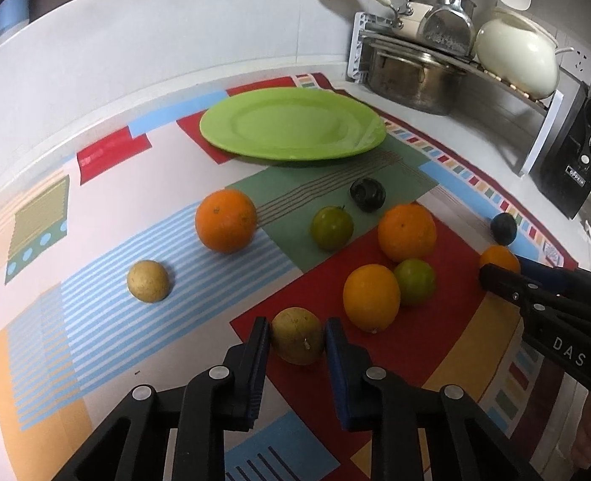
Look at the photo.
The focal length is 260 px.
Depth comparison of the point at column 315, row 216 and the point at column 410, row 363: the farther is the point at column 315, row 216.
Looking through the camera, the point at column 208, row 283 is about 154 mm away.
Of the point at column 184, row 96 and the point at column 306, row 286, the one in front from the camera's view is the point at column 306, row 286.
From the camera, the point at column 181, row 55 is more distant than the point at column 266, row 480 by 198 mm.
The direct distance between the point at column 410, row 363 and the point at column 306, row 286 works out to 78 mm.
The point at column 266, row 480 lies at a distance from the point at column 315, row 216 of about 156 mm.
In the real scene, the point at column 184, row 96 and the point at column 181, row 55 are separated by 68 mm, point to point.
